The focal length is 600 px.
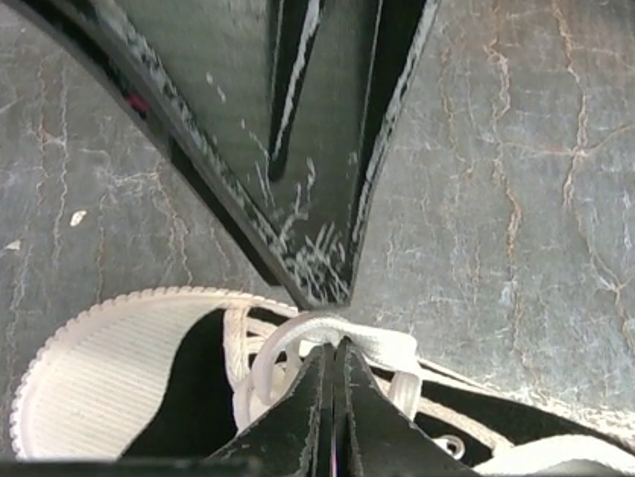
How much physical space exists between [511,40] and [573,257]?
122 mm

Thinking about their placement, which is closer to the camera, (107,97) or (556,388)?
(556,388)

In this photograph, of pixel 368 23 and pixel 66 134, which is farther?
pixel 66 134

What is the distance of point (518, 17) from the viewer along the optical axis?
12.53 inches

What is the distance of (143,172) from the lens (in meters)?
0.27

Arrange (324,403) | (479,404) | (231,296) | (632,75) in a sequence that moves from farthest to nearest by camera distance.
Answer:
(632,75), (231,296), (479,404), (324,403)

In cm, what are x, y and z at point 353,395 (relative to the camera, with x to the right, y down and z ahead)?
(0.7, 2.9, 10.8)

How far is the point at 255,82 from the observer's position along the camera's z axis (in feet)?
0.38

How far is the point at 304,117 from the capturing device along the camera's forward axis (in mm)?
120

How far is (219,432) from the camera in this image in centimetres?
18.0

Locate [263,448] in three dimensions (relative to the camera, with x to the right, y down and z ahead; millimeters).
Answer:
(-8, 30, 83)

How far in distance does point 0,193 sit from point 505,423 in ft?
0.73

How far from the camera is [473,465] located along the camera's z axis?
0.489 ft

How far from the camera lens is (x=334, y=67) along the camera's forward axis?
12.0 cm

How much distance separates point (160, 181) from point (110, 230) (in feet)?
0.10

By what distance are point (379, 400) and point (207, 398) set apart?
97 mm

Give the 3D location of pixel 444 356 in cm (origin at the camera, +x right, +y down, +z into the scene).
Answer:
(5.2, 4.8, 24.0)

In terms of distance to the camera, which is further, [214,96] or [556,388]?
[556,388]

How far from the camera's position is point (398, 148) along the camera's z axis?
28.0cm

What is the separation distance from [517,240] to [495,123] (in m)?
0.06

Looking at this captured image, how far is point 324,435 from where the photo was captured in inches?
3.61

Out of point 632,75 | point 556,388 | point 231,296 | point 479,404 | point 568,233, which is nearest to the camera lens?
point 479,404

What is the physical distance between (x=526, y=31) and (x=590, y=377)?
0.18 m
